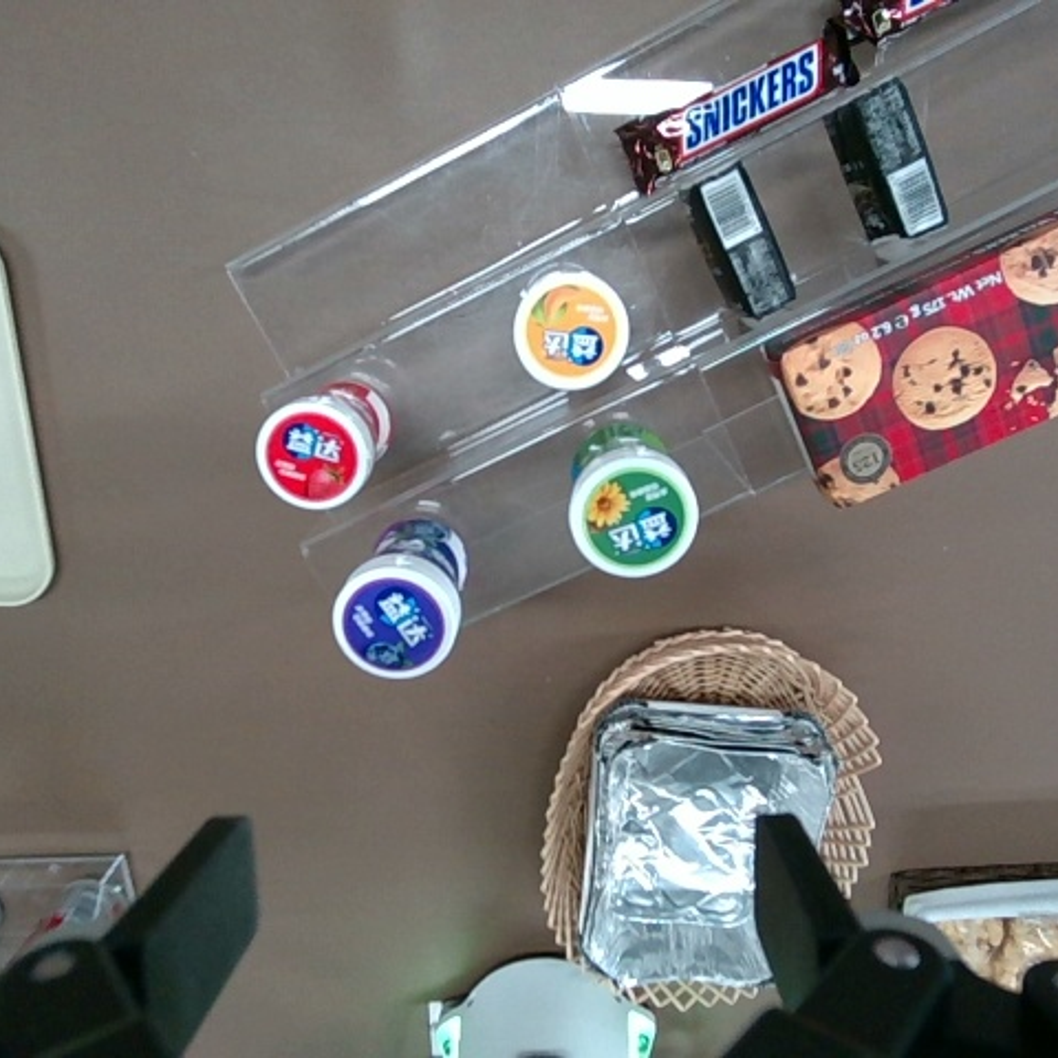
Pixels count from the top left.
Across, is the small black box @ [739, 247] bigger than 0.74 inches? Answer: yes
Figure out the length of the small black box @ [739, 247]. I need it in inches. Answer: roughly 2.6 inches
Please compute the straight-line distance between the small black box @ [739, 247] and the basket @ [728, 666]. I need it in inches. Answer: roughly 12.4 inches
